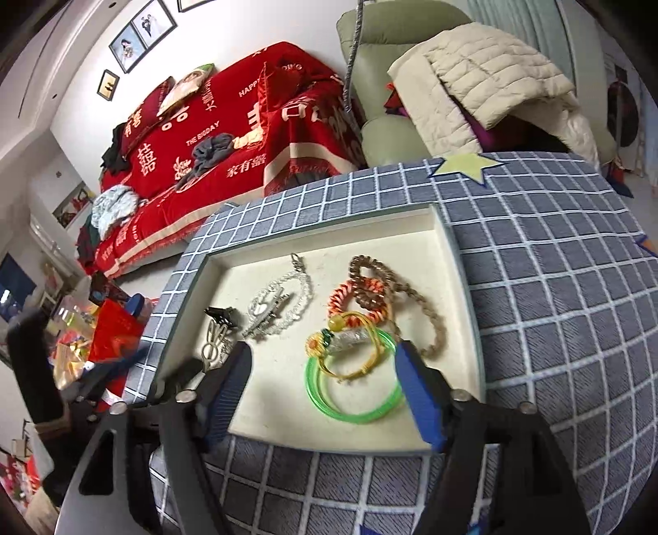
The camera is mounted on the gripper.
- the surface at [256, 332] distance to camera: 9.6 inches
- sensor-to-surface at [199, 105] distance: 48.0 inches
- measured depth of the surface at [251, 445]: 6.9 inches
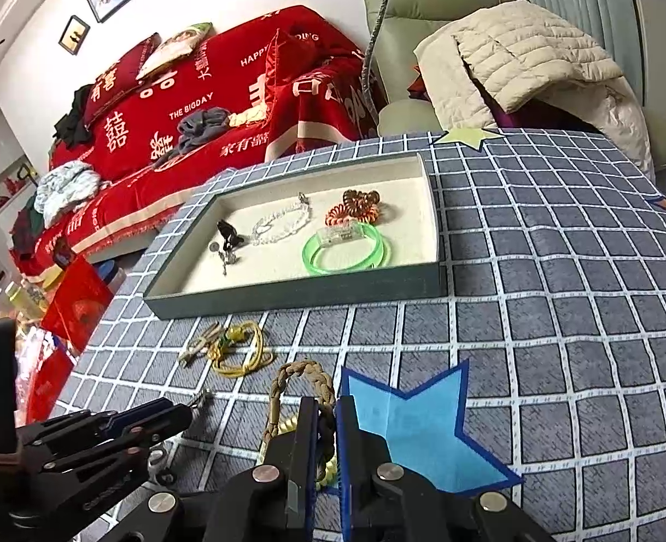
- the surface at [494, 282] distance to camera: 9.7 inches
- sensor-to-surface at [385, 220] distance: 13.6 inches
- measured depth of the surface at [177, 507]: 2.1 inches
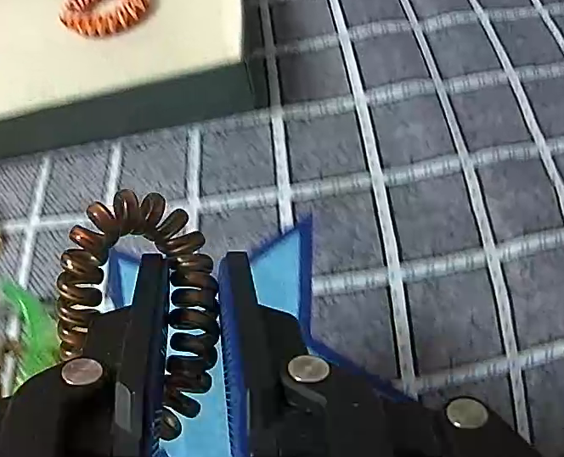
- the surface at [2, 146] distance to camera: 9.4 inches
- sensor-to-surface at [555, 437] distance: 6.2 inches
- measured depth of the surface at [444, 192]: 8.3 inches
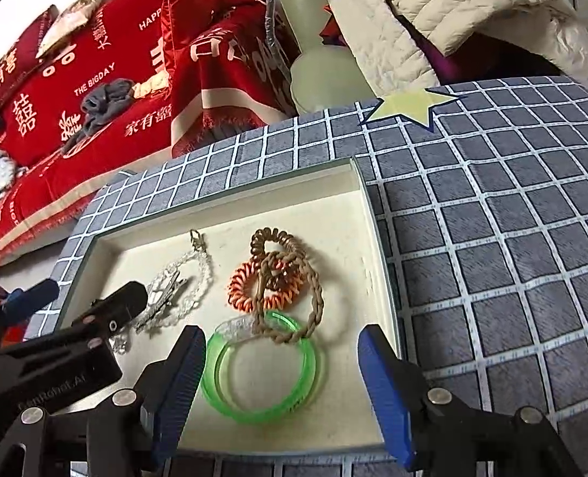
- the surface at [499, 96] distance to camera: 12.3 inches
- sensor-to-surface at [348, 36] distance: 23.6 inches
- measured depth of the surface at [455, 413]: 2.7 inches
